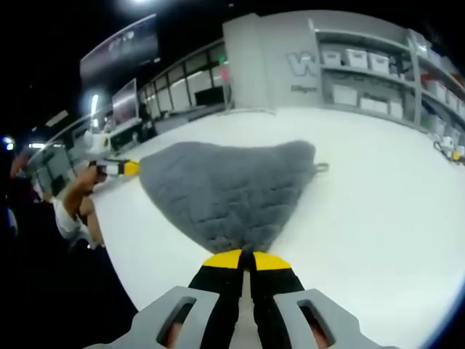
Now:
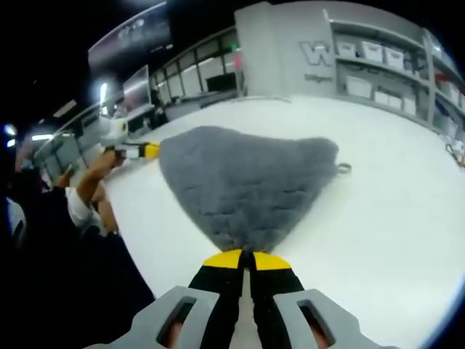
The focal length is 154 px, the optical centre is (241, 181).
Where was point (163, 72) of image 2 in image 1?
[152, 85]
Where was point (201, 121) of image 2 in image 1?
[186, 136]
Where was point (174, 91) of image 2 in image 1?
[162, 105]
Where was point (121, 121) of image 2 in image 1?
[104, 136]
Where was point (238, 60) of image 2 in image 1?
[226, 73]
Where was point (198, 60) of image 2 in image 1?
[187, 74]
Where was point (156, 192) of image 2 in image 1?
[139, 206]
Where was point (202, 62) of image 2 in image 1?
[191, 76]
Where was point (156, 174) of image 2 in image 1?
[139, 189]
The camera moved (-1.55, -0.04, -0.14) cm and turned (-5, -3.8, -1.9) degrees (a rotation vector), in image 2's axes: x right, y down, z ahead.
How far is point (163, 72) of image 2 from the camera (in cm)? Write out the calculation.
In image 1: (152, 85)
Lens distortion: too large to triangulate
Estimated depth ≈ 421.5 cm
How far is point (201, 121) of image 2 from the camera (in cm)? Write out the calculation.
In image 1: (186, 136)
Lens distortion: small
Corrected for the turn = (186, 136) rotated by (5, 3.8, 1.9) degrees = (198, 120)
Shift in x = 198 - 201 = -3 px, too small to triangulate
Estimated depth ≈ 58.1 cm
